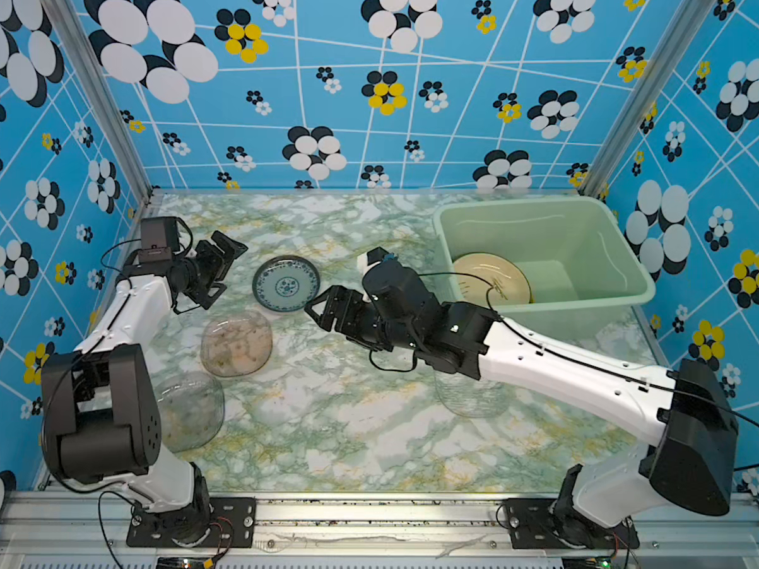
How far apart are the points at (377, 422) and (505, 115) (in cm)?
74.7
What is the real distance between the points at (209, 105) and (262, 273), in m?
0.408
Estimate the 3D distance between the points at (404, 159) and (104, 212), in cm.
74.6
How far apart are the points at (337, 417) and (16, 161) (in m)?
0.715
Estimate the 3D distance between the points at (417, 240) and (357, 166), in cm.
25.5
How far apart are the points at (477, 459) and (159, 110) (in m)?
0.986
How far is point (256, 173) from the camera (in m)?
1.225
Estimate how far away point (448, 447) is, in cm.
84.0
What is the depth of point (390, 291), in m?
0.565
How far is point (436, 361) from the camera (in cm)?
55.3
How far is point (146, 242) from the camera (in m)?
0.715
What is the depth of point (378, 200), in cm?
121.0
